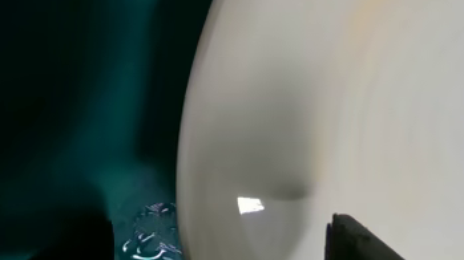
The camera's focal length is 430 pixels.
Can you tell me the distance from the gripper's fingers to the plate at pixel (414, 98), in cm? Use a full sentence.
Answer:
Measured at the fingertips, my distance to the plate at pixel (414, 98) is 6.2 centimeters.
